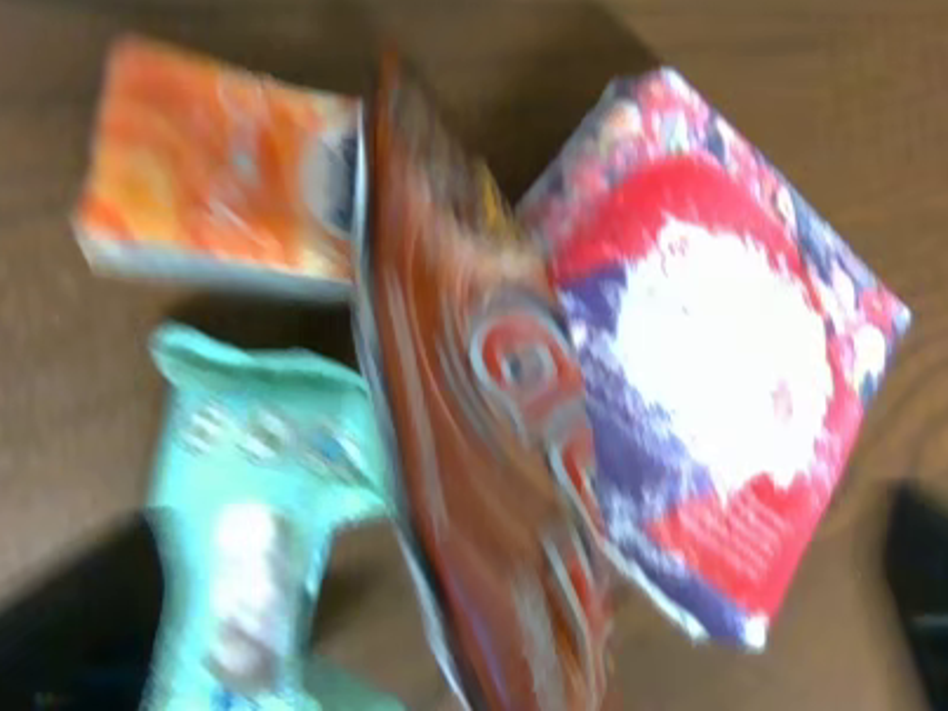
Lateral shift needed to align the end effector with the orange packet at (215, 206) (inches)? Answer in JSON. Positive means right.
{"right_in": -2.8}
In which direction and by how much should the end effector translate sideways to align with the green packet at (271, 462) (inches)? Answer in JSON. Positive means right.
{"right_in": -2.2}
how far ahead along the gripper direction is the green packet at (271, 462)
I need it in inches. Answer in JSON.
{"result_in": 2.9}
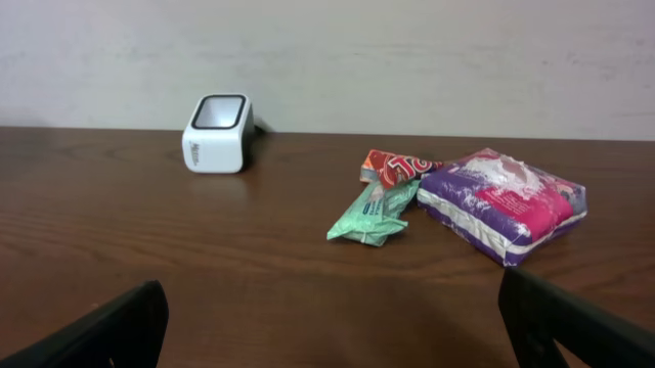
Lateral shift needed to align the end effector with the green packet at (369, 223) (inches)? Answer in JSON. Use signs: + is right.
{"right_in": 1.8}
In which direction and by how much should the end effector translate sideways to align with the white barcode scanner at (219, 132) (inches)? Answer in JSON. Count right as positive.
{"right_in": -6.1}
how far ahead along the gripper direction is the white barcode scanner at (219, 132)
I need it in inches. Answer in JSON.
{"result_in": 15.5}
